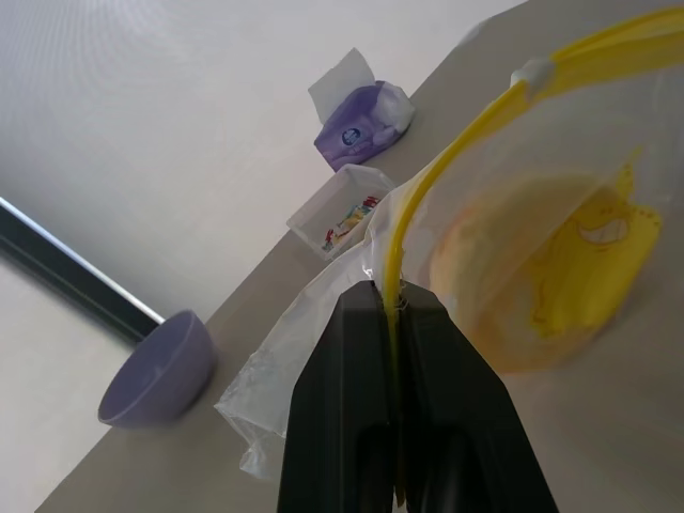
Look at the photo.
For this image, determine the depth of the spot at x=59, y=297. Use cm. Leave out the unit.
71.0
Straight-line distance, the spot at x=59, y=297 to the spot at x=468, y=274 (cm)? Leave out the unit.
77.7
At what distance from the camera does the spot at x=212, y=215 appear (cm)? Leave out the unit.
81.1
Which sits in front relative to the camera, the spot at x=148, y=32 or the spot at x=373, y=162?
spot at x=373, y=162
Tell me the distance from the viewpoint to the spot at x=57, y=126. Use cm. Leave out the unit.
69.3
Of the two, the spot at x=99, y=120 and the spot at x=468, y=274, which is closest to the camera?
spot at x=468, y=274
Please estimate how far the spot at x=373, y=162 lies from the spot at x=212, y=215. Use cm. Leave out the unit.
37.1
